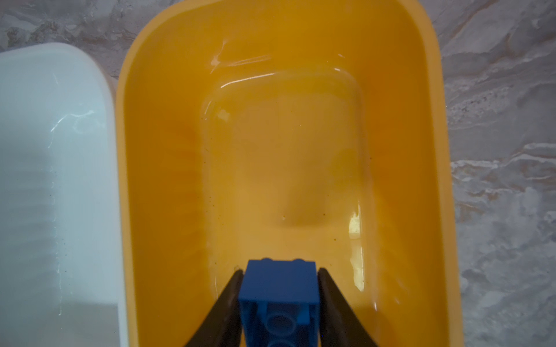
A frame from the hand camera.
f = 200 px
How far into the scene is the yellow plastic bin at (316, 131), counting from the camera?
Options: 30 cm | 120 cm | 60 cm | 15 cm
15 cm

